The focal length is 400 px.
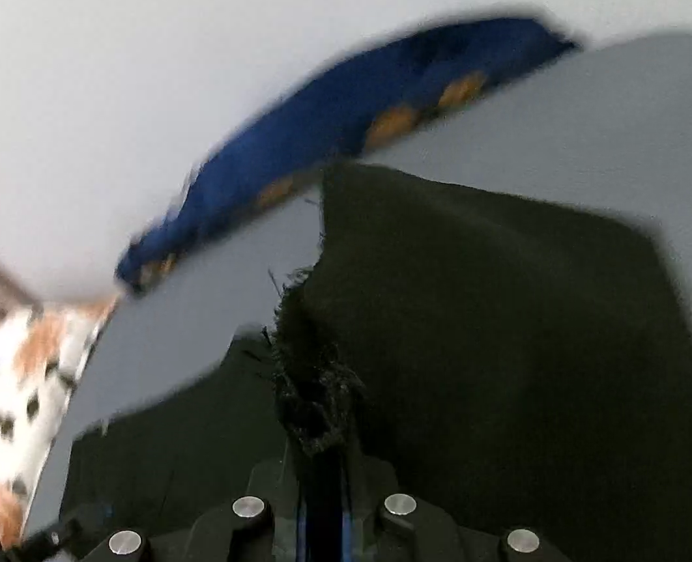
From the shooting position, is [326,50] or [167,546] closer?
[167,546]

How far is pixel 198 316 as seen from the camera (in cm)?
48.8

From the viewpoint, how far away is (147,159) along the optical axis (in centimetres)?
62.7

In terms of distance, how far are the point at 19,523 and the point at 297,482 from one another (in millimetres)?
753

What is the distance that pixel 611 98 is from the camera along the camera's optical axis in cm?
30.5

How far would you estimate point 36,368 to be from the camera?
634 mm

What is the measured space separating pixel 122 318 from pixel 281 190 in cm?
41.3

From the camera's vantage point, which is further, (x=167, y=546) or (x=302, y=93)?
(x=302, y=93)

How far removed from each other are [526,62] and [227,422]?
1.617 ft

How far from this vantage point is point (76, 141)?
589mm

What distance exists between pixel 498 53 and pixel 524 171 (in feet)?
0.604

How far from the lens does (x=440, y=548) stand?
0.198 feet

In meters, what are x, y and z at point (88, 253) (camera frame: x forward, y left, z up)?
(0.805, 0.605, 0.079)

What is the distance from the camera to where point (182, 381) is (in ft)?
1.355

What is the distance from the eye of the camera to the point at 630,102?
28.8 cm

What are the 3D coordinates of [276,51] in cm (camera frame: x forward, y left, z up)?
(49.1, 9.2, 32.7)

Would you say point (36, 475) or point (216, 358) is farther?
point (36, 475)
